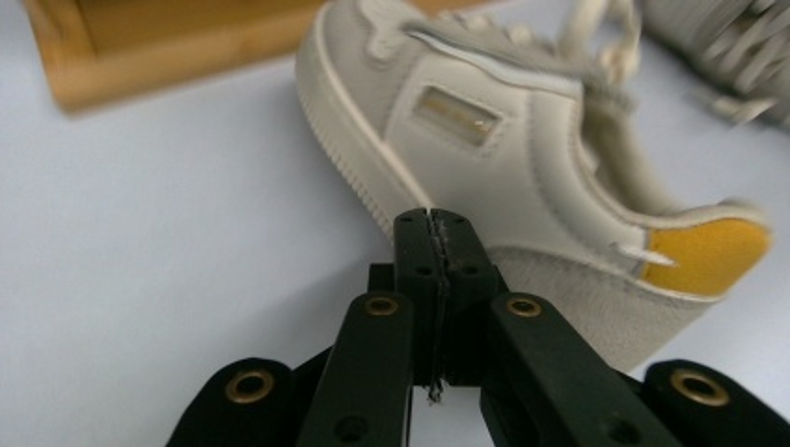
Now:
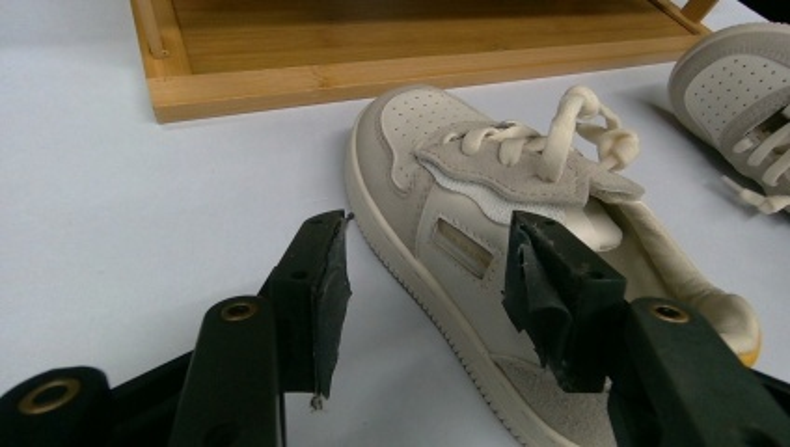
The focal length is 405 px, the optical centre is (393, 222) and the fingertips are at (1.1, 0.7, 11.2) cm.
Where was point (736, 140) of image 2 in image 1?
[709, 43]
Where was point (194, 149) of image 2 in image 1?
[110, 141]
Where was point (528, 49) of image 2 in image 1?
out of view
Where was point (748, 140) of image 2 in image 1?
[722, 41]
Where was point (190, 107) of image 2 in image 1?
[99, 94]
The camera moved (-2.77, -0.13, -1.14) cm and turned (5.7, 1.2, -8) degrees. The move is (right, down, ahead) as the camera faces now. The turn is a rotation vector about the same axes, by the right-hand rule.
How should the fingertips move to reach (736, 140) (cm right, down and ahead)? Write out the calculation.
In image 1: (709, 43)
Lens distortion: small
Without the rotation = (709, 43) rotated by (-5.7, -1.2, 8) degrees = (704, 134)
Shift in x = 704 − 736 = -32 px
Pixels from centre = 704 − 393 = 311 px
Depth = (focal length × move right − pixels from centre × move ahead) ÷ shift = (405 × (-2.77) − 311 × (-1.14)) ÷ (-32) = (-1121.85 − (-354.54)) ÷ (-32) = -767.31 ÷ (-32) = 24.0 cm
Right of the camera ≈ 20.6 cm
Down from the camera ≈ -4.9 cm
Offset = (right, down, depth) − fingertips = (20.6, -4.9, 24.0) − (1.1, 0.7, 11.2) = (19.5, -5.6, 12.8) cm
Is that point where the fingertips would close? no
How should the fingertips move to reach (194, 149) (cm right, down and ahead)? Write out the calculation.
In image 1: (110, 141)
Lens distortion: small
Without the rotation = (110, 141) rotated by (-5.7, -1.2, 8) degrees = (114, 142)
Shift in x = 114 − 194 = -80 px
Pixels from centre = 114 − 393 = -279 px
Depth = (focal length × move right − pixels from centre × move ahead) ÷ shift = (405 × (-2.77) − (-279) × (-1.14)) ÷ (-80) = (-1121.85 − 318.06) ÷ (-80) = -1439.91 ÷ (-80) = 18.0 cm
Right of the camera = (x − centre x) × depth ÷ focal length = (194 − 393) × 18.0 ÷ 405 = -8.8 cm
Down from the camera = (y − centre y) × depth ÷ focal length = (149 − 222) × 18.0 ÷ 405 = -3.2 cm
Offset = (right, down, depth) − fingertips = (-8.8, -3.2, 18.0) − (1.1, 0.7, 11.2) = (-9.9, -3.9, 6.8) cm
Is that point where the fingertips would close? no
